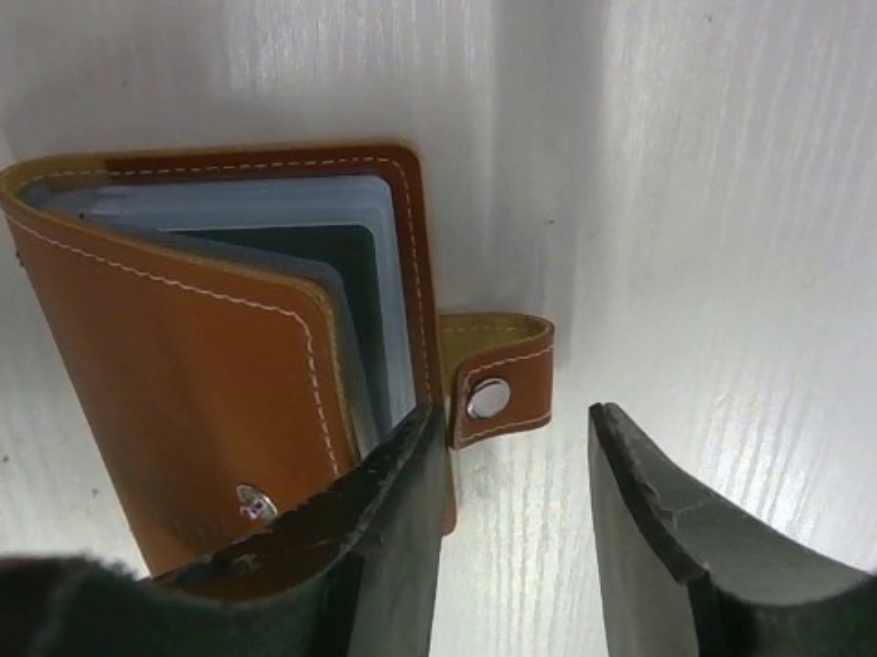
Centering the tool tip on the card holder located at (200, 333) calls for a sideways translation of 4.8 centimetres to the left.
